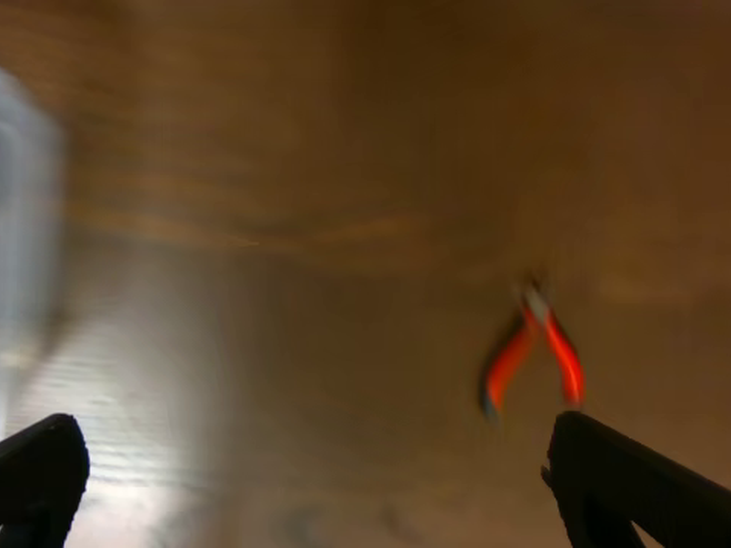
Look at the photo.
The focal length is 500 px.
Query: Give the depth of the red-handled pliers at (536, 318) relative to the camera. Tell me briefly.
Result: About 0.365 m.
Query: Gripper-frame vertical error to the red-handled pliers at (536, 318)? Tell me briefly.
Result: Shift 0.112 m down.
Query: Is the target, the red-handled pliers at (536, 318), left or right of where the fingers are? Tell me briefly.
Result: Right, that's it.
